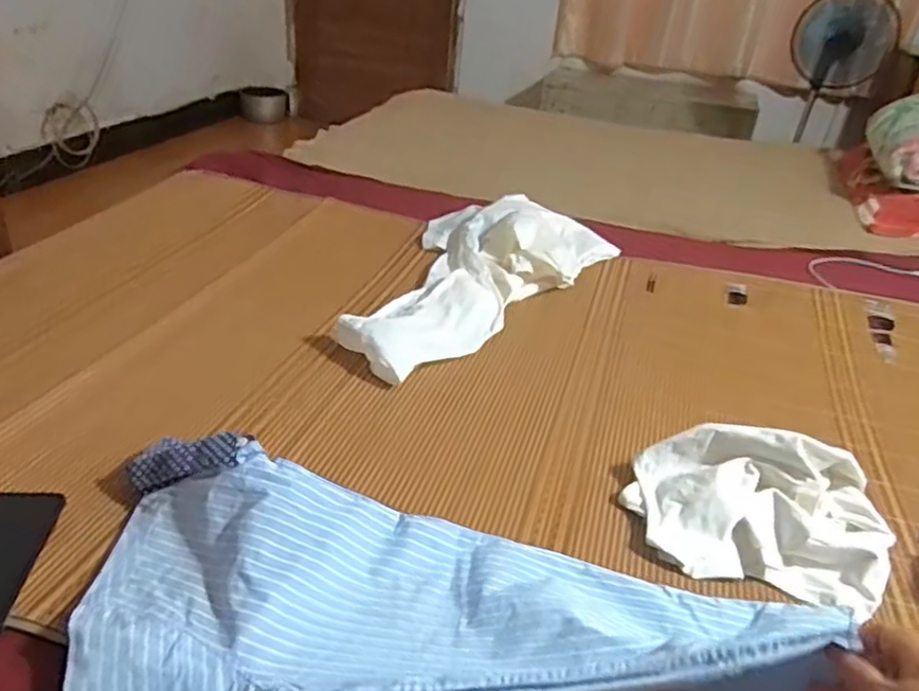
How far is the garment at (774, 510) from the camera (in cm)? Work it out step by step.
Edge pixels: (618, 494), (891, 564)
Physical span ≈ 28.0 cm
Span in pixels = sqrt((891 - 618)^2 + (564 - 494)^2) = 282 px
Focal length ≈ 720 px
Depth = focal length * physical span / span in pixels = 720 * 28.0 / 282 = 71.5 cm
